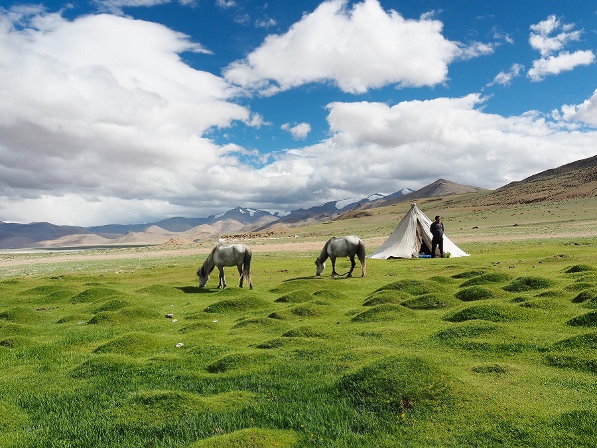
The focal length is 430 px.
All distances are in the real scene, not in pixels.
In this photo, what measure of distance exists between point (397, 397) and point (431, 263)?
2541cm

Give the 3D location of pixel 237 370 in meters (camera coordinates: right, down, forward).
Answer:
(-1.49, 3.56, 10.24)

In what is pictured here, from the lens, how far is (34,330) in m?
16.7

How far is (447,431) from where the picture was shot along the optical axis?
6684mm

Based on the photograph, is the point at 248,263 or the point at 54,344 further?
the point at 248,263

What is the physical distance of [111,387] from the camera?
9.62 m

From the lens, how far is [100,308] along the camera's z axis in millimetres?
19908

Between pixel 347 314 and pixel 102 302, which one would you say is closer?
pixel 347 314

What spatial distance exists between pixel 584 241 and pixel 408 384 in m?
44.6

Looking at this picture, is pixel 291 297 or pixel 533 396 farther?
pixel 291 297

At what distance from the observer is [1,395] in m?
9.50

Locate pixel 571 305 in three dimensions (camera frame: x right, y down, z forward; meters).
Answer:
(9.50, 2.86, 14.82)

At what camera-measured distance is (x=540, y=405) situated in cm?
728

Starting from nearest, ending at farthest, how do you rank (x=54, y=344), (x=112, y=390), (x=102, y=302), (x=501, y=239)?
(x=112, y=390)
(x=54, y=344)
(x=102, y=302)
(x=501, y=239)

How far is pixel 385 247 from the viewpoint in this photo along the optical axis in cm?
3901

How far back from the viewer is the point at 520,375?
341 inches

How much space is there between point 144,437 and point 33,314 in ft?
51.8

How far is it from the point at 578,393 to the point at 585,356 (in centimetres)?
197

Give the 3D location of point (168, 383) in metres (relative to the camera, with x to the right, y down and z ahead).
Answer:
(-3.01, 3.70, 9.72)

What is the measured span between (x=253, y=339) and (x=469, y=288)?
969 centimetres

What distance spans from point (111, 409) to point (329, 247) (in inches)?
825

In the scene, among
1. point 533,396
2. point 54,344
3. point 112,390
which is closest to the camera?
point 533,396

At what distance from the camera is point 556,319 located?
13274mm
